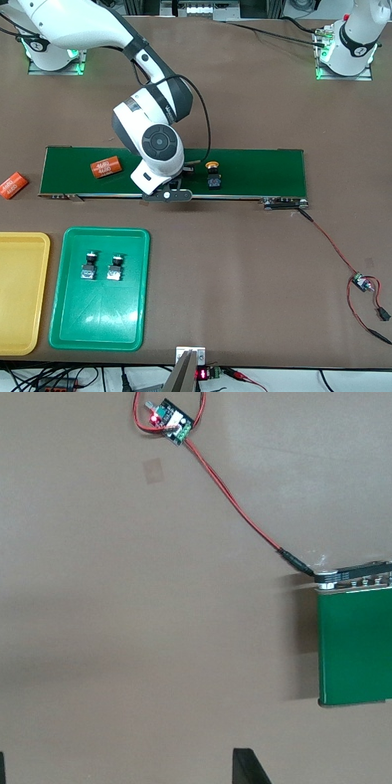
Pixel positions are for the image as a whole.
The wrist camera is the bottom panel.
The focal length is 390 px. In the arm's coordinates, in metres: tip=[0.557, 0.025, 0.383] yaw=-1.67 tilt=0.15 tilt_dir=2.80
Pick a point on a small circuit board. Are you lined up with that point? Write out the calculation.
Small circuit board: pixel (167, 421)
Going straight down, the gripper lands at: (147, 591)
Error right in the image ≈ 0.030 m
Error up in the image ≈ 0.219 m
Image right, in the arm's axes = (cos(yaw), sin(yaw)) = (cos(-1.67), sin(-1.67)) = (-0.099, -0.995)
Image up, in the arm's axes = (-sin(yaw), cos(yaw)) = (0.995, -0.099)
Move = error right · image right + error up · image up = 0.030 · (-0.099, -0.995) + 0.219 · (0.995, -0.099) = (0.215, -0.052) m
New position = tip + move = (0.557, 0.025) + (0.215, -0.052) = (0.772, -0.027) m
Length of the move = √(0.215² + (-0.052)²) = 0.221 m
Lined up (within 0.02 m)? 0.221 ≥ 0.02, so no
